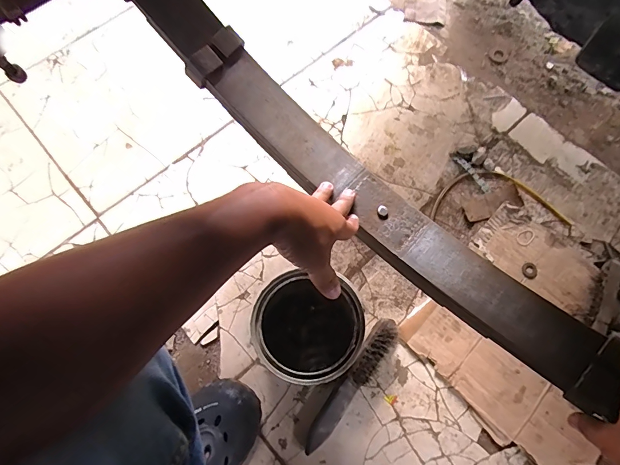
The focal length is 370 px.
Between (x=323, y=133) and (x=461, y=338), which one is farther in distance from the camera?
(x=461, y=338)

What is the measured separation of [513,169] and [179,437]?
72.8 cm

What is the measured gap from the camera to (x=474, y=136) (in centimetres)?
76.0

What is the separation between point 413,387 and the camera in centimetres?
61.0

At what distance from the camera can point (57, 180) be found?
0.732 m

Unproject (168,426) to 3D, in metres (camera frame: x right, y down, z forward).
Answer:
(-0.100, 0.137, 0.263)

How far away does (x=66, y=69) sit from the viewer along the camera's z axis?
824 millimetres

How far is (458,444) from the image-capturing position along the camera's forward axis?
584 mm

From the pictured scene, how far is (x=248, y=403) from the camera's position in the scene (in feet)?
1.814

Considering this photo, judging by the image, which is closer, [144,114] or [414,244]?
[414,244]

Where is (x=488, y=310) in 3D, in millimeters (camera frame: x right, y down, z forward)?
(190, 83, 394)

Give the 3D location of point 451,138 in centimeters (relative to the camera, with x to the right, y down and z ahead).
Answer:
(29.0, -19.1, 76.0)

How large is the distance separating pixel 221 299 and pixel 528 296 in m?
0.479

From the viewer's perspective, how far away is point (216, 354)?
63.3 centimetres

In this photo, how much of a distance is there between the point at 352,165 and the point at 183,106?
0.523 m

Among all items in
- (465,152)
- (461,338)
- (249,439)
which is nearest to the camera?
(249,439)

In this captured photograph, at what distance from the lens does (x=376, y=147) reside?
75.9cm

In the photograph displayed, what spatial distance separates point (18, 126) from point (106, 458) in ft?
2.606

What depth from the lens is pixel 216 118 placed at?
78.1 cm

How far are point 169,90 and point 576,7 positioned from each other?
842 mm

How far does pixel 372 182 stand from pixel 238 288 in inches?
13.41

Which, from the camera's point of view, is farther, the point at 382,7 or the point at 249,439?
the point at 382,7

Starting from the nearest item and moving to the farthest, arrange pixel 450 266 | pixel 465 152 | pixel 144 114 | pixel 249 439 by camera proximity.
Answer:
pixel 450 266
pixel 249 439
pixel 465 152
pixel 144 114
